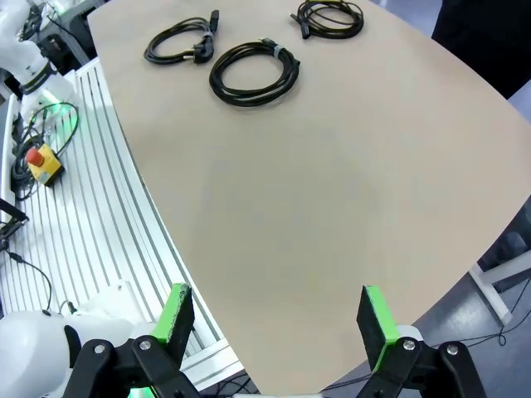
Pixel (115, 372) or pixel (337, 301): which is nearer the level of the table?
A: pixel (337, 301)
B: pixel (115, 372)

A: pixel (337, 301)

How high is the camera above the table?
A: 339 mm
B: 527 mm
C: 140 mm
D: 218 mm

A: 339 mm

